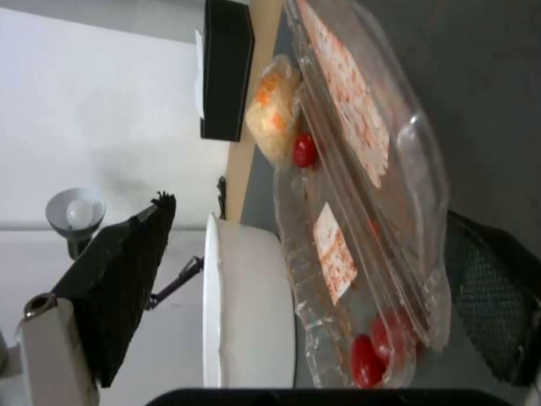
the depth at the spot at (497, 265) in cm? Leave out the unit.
7.7
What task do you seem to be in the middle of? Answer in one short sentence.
I seem to be handling small food items around an open clear plastic container.
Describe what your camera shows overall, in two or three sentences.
The view is turned on its side and shows an open clear plastic container on a grey surface, with small red round items and white pieces speckled with orange-red in or around it. A plastic-wrapped pale and orange item, a white container and a black box are nearby. Dark gripper parts show at the edges, and there is a pale wall and a lamp in the background.
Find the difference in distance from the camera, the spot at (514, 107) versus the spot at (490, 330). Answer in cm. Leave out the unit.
4.0
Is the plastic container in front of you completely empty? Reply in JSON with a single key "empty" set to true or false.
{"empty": false}
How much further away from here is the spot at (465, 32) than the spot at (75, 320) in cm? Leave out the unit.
6.7
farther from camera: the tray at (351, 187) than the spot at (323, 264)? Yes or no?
no
